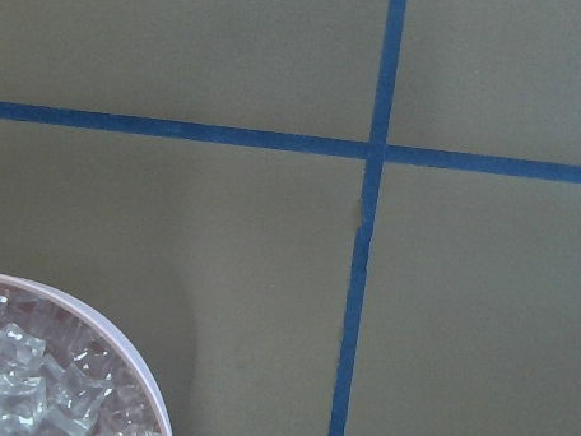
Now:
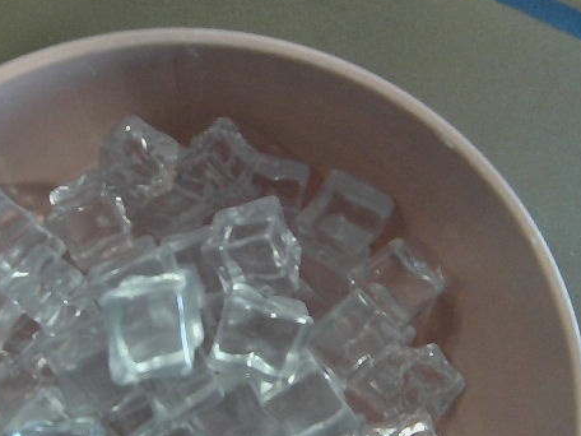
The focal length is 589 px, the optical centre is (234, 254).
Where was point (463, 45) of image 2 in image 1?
[152, 174]
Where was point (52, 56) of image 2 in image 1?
out of view
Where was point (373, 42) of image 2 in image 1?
[94, 189]
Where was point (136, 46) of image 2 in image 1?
out of view
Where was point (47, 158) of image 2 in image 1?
out of view
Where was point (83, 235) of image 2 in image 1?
out of view
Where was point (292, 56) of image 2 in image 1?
out of view
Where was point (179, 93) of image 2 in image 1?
out of view
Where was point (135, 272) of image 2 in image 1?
out of view
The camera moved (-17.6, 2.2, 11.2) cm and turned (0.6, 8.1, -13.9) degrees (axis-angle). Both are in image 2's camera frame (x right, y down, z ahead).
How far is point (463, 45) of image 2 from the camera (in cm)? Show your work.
In image 1: (152, 174)
Lens distortion: small
With the camera's turn undone = (152, 174) rotated by (-0.6, -8.1, 13.9) degrees = (88, 150)
Parallax in x = 88 - 463 = -375 px
Pixels from centre = 88 - 234 = -146 px
Depth = (focal length * move right - pixels from centre * move ahead) / parallax = (589 * (-17.6) - (-146) * 11.2) / (-375) = (-10366.4 - (-1635.2)) / (-375) = -8731.2 / (-375) = 23.3 cm
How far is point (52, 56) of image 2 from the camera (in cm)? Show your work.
In image 1: out of view, so can't triangulate
Depth by eye ≈ 12.8 cm
